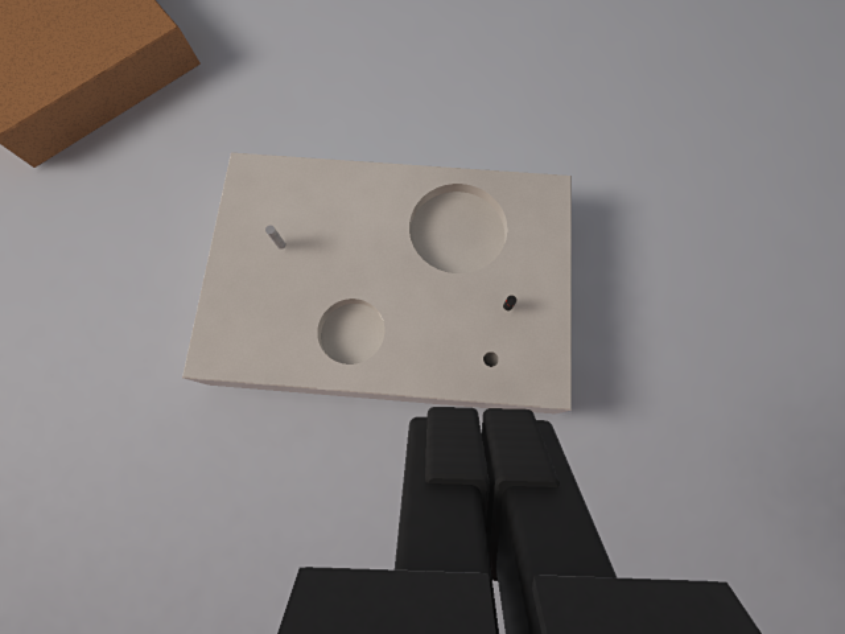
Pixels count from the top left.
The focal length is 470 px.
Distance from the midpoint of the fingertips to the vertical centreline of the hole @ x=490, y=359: 0.042m
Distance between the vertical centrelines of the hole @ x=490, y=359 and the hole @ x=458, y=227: 0.065m
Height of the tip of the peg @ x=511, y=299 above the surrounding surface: 0.010m
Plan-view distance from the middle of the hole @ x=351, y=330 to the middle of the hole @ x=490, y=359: 0.064m
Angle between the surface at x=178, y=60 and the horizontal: 90 deg
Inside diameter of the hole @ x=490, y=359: 0.007m
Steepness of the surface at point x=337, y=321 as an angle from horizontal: 0 deg
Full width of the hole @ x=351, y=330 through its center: 0.030m
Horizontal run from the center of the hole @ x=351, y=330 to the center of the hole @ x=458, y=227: 0.071m
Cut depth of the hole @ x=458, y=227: 0.008m
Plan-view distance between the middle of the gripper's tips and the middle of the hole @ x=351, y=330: 0.068m
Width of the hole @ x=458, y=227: 0.047m
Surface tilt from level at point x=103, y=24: 0 deg
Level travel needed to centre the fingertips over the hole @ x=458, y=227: 0.102m
